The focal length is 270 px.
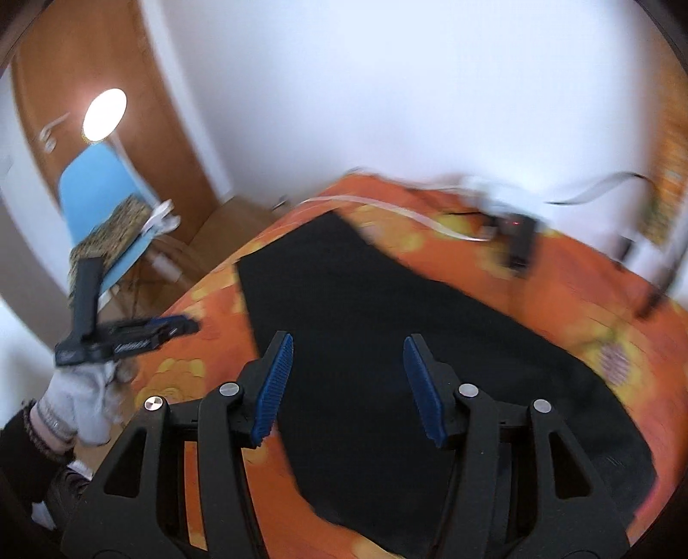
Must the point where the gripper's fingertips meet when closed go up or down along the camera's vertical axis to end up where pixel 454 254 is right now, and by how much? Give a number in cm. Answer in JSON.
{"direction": "up", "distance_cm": 6.0}

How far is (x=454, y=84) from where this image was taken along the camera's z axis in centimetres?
30.2

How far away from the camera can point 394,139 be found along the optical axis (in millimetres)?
468

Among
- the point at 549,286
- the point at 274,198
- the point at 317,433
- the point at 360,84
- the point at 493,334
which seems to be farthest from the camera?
the point at 274,198

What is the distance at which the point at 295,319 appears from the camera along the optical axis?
31.6cm

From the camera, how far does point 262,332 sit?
318 millimetres

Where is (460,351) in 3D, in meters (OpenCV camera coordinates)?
(0.113, 0.077, 0.234)

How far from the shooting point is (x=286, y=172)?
89.7 cm

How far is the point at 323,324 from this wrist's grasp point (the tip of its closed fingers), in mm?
173

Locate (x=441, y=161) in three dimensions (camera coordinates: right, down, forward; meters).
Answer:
(0.172, -0.199, 0.424)

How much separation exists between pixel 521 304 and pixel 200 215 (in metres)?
1.595

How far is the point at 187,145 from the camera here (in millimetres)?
1200

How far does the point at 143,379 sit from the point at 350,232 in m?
0.419

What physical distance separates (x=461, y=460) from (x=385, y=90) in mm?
517

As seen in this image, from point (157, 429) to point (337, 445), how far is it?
7.16 inches

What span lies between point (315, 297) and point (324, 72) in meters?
0.484

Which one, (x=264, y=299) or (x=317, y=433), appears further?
(x=264, y=299)

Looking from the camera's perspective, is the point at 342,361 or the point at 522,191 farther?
the point at 522,191

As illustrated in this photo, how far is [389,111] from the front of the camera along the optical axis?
1.409 feet

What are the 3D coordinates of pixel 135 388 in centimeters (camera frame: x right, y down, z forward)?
(-33.5, 18.6, 29.4)

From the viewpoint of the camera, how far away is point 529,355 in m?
0.199

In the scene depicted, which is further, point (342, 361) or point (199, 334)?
point (199, 334)

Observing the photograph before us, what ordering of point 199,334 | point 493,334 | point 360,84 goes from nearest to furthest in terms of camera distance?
point 493,334 → point 199,334 → point 360,84

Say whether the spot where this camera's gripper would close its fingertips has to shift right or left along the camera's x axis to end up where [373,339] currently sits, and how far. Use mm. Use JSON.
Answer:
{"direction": "right", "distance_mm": 29}

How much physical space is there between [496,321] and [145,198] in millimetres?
1004

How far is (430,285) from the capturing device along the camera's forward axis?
1.000 ft

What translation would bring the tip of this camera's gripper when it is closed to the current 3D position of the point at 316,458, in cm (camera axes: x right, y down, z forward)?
(-2.5, 11.9, 5.2)
